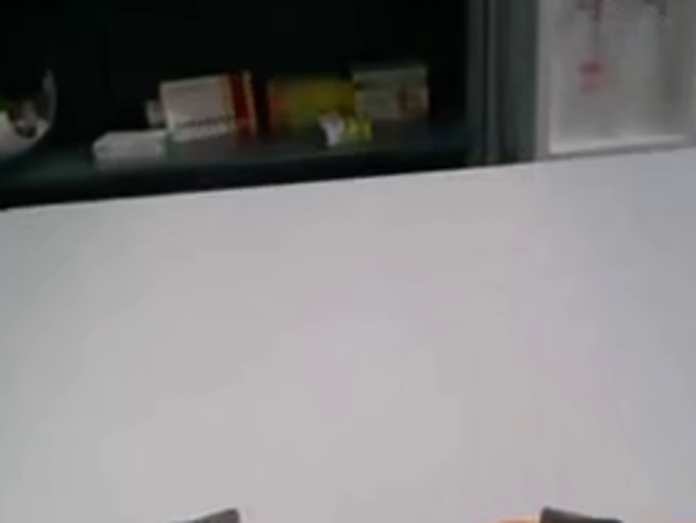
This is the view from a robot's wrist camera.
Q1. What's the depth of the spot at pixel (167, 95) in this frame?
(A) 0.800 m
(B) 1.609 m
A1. (B)

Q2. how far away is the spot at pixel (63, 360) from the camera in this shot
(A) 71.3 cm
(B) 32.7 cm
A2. (B)

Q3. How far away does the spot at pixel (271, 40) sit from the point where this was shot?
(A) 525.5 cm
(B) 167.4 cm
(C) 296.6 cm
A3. (B)

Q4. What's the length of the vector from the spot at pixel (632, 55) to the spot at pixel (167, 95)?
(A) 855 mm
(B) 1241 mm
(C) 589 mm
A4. (A)

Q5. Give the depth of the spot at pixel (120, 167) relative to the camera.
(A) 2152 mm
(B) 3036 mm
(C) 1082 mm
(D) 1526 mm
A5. (D)

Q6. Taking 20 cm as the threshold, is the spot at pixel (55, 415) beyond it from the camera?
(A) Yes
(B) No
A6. (A)

